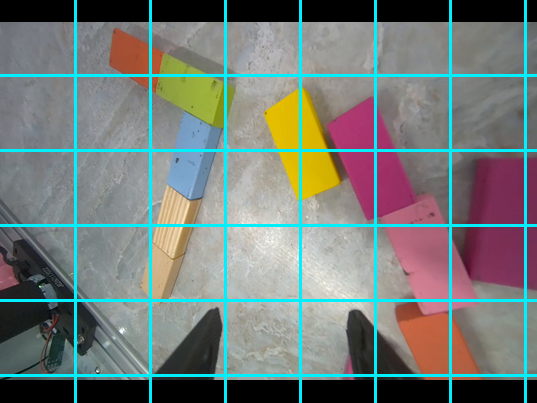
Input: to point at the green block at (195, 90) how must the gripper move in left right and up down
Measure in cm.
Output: 7.1 centimetres to the left; 8.7 centimetres up.
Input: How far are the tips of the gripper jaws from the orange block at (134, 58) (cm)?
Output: 22.1 centimetres.
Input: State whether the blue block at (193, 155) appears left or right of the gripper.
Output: Left.
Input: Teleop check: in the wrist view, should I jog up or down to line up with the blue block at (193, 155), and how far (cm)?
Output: 4.3 centimetres up.
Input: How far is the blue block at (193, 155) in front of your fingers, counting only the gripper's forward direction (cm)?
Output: 10.4 centimetres.
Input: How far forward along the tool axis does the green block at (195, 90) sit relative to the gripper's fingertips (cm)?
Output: 11.4 centimetres.
